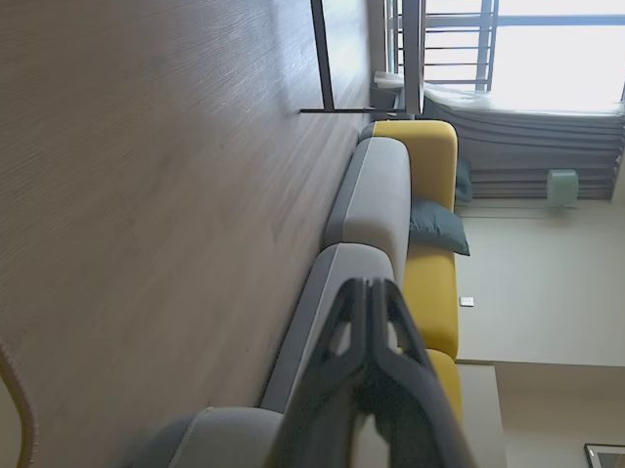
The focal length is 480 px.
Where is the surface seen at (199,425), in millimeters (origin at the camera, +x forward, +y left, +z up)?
(803, 181, -309)

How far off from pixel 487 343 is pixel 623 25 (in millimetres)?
2660

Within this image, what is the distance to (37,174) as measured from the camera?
65.9 cm

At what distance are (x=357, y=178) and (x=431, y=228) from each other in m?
0.646

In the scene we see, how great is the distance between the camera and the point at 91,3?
2.434 feet

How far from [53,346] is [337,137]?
190.0 cm

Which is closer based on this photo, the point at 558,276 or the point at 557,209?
the point at 558,276

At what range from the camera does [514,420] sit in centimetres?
233.3

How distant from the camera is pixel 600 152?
3.411 m

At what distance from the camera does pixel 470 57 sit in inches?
142.67

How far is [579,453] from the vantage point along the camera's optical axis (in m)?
2.104

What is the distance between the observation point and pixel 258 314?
1422 mm

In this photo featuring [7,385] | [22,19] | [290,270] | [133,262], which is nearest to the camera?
[7,385]

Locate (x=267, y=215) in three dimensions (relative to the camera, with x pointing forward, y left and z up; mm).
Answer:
(1470, 133, 58)

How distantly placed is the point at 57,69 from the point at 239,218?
2.081ft

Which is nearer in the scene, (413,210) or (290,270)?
(290,270)

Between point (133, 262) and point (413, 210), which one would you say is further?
point (413, 210)

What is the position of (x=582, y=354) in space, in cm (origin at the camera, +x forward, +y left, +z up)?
(232.9, -140.8, -63.4)

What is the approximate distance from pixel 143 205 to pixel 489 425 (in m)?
1.904

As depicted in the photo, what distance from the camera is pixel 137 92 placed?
85.3cm

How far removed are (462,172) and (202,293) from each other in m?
2.974

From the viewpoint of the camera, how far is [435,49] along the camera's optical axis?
364.6 cm

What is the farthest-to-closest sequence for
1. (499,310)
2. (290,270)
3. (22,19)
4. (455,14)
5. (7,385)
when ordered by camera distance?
(455,14) → (499,310) → (290,270) → (22,19) → (7,385)
